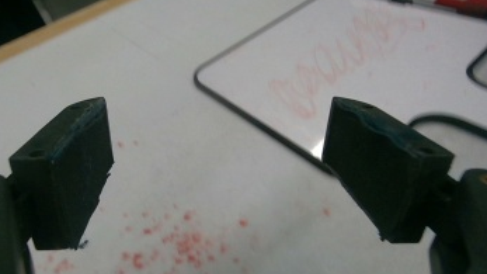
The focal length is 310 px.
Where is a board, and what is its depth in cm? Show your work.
Position in the image: (354, 73)
Endpoints: (217, 91), (479, 52)
Size in the image = sqrt((479 - 217)**2 + (91 - 52)**2) = 265 px
Physical size ~ 19.4 cm
Depth = focal length * physical size / size in the image = 310 * 19.4 / 265 = 22.7 cm
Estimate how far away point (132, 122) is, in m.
0.233
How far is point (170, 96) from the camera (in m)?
0.248
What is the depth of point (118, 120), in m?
0.238
